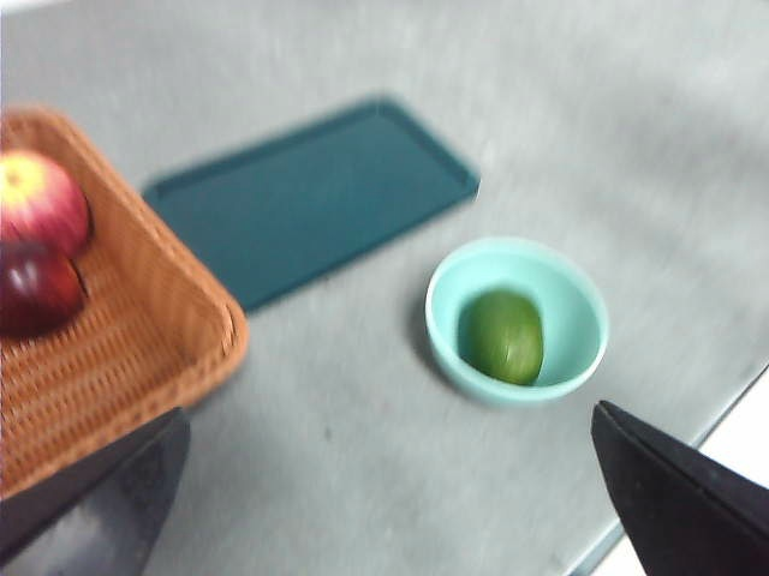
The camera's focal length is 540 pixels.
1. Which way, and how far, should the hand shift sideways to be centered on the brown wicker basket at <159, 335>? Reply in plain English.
The left/right displacement of the brown wicker basket at <159, 335> relative to the tool tip is 16.4 centimeters left.
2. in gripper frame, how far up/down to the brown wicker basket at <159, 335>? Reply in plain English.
For the arm to point straight at the brown wicker basket at <159, 335>, its up/down shift in gripper coordinates is 9.3 centimeters down.
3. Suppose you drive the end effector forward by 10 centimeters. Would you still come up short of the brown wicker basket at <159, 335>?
Yes
